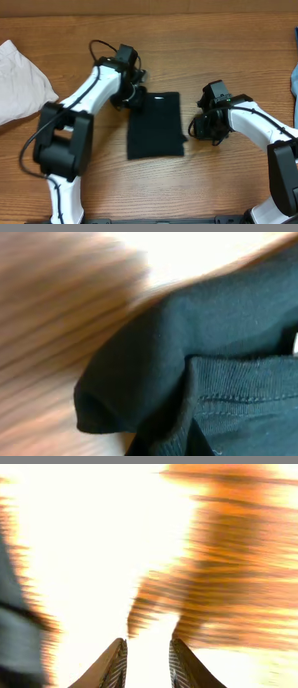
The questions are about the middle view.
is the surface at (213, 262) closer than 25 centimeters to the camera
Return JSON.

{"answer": true}

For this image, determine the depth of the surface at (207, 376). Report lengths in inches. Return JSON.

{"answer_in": 4.3}

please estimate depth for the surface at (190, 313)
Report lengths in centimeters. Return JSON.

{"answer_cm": 10.2}

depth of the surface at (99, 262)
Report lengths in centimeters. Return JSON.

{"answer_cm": 9.6}

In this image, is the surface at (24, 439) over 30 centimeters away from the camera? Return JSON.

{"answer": false}

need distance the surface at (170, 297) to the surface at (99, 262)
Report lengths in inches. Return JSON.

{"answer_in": 1.3}

